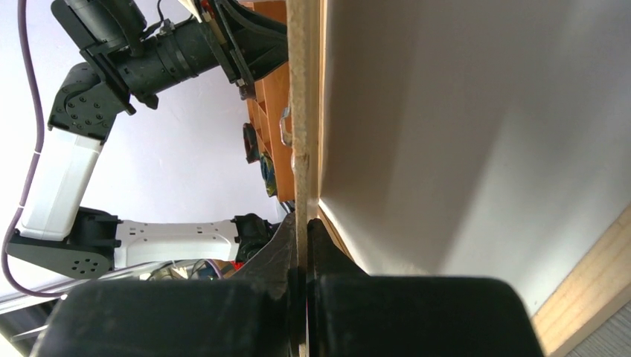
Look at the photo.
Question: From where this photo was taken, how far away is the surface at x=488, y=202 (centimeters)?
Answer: Around 18.2 centimeters.

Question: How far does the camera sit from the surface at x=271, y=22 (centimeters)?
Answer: Approximately 37.7 centimeters.

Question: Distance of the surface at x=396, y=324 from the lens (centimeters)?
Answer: 3.1 centimeters or so.

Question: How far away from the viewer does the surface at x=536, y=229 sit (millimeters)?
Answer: Maybe 159 millimeters.

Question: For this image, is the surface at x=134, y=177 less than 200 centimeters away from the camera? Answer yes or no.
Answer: Yes

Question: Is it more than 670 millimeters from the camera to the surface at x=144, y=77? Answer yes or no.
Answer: No

